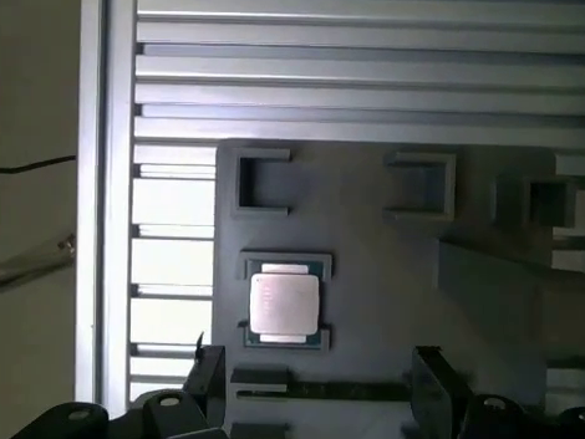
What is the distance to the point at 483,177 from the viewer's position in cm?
31.5

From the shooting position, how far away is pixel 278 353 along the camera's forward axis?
317 mm

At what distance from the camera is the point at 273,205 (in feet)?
1.029

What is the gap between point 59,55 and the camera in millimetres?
1092

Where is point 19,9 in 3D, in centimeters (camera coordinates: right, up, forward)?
(-62.2, 47.9, 108.8)

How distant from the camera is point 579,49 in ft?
1.038

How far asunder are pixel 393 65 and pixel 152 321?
23.0 cm

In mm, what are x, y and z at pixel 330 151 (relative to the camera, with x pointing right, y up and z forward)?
(24, 44, 313)

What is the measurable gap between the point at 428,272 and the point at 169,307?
0.557ft

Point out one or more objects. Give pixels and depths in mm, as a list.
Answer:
- cpu [283, 305]: 302 mm
- grey fixture [380, 281]: 317 mm

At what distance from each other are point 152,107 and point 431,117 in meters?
0.181

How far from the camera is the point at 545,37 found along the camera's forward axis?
31.6 centimetres

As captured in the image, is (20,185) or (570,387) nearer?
(570,387)

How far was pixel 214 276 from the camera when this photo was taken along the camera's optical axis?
12.43 inches

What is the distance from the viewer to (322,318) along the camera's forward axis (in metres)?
0.318

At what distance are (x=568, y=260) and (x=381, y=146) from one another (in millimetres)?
144

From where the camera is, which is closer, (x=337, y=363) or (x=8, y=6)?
(x=337, y=363)

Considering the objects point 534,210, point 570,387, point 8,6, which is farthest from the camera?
point 8,6
